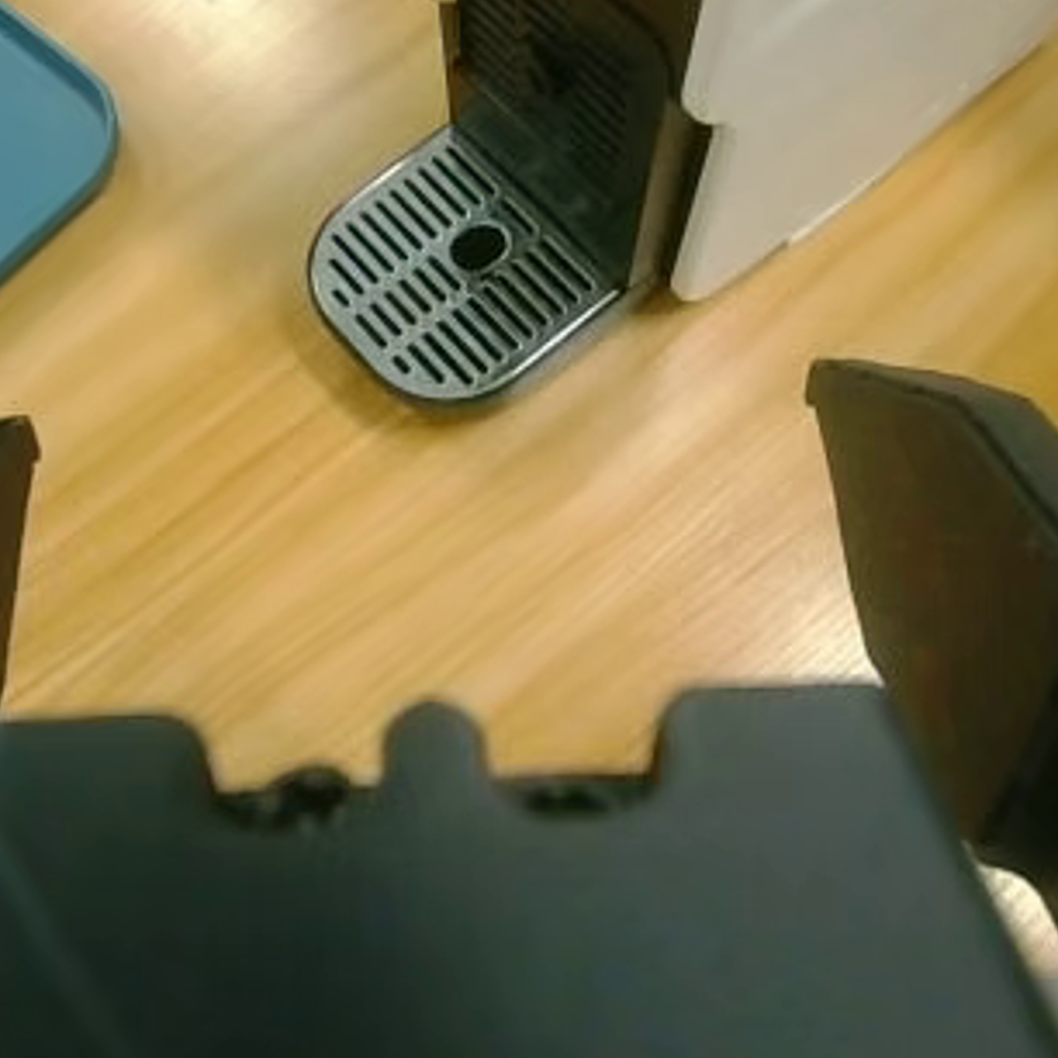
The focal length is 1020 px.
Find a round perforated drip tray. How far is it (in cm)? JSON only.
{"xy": [454, 288], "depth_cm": 31.8}
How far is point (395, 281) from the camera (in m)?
0.32
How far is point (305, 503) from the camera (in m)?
0.33
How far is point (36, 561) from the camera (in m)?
0.33
